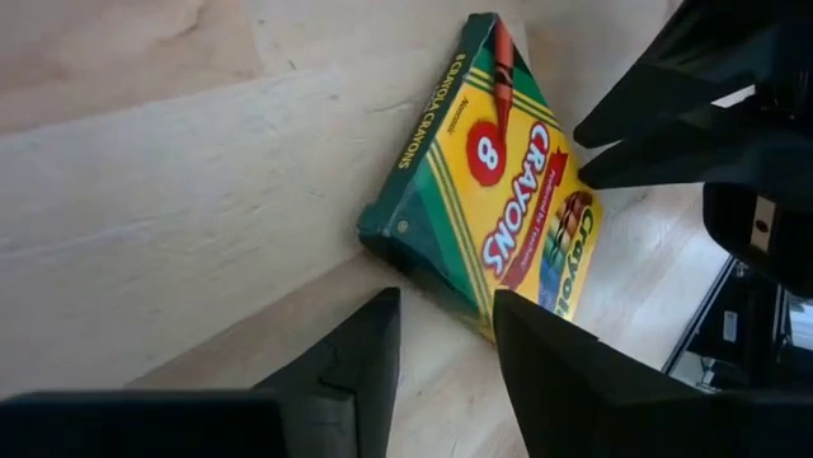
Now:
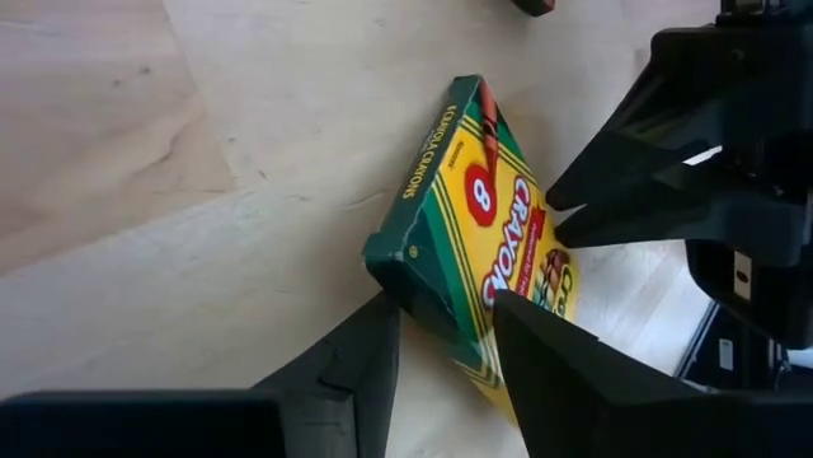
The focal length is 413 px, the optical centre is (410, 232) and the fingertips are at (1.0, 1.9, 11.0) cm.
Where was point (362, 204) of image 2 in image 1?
[391, 111]
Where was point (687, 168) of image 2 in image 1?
[717, 110]
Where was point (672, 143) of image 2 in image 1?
[715, 75]
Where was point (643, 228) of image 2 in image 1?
[672, 170]
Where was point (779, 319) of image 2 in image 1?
[798, 269]
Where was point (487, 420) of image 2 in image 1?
[493, 357]
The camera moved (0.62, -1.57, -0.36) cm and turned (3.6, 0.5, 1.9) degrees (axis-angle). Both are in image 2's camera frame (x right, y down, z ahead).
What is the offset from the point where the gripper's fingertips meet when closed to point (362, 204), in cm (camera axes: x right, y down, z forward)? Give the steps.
Same point in image 1: (391, 111)
Lens distortion: small
With the camera's turn undone = (391, 111) rotated by (-3.6, -0.5, -1.9) degrees = (384, 139)
Disparity in y = 139 - 204 = -65 px
Pixels from centre = 139 - 232 = -93 px
Depth = (focal length · move down - pixels from centre · move ahead) / disparity = (413 · (-1.57) - (-93) · (-0.36)) / (-65) = (-648.41 - 33.48) / (-65) = -681.89 / (-65) = 10.5 cm
Right of the camera = (x - centre x) · depth / focal length = (362 - 410) · 10.5 / 413 = -1.2 cm
Down from the camera = (y - centre y) · depth / focal length = (204 - 232) · 10.5 / 413 = -0.7 cm
Offset = (right, down, depth) - fingertips = (-1.2, -0.7, 10.5) - (1.0, 1.9, 11.0) = (-2.2, -2.6, -0.5) cm
Between the fingers? no
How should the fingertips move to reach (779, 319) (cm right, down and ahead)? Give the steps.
Same point in image 1: (798, 269)
Lens distortion: small
With the camera's turn undone = (798, 269) rotated by (-3.6, -0.5, -1.9) degrees = (795, 282)
Disparity in y = 282 - 319 = -37 px
Pixels from centre = 282 - 232 = 50 px
Depth = (focal length · move down - pixels from centre · move ahead) / disparity = (413 · (-1.57) - 50 · (-0.36)) / (-37) = (-648.41 - (-18)) / (-37) = -630.41 / (-37) = 17.0 cm
Right of the camera ≈ 15.4 cm
Down from the camera ≈ 3.6 cm
Offset = (right, down, depth) - fingertips = (15.4, 3.6, 17.0) - (1.0, 1.9, 11.0) = (14.4, 1.7, 6.0) cm
Between the fingers? no
